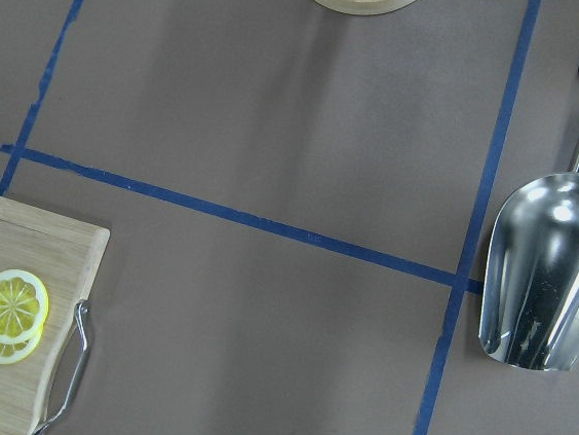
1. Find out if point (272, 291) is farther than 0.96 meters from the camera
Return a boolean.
False
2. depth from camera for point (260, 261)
0.391 meters
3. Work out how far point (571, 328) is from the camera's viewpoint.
0.333 meters
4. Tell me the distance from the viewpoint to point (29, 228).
0.402 meters
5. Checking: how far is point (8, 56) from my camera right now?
0.447 meters
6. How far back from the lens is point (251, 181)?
0.403 meters
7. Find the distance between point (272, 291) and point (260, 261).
0.026 meters
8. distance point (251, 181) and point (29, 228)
0.190 meters
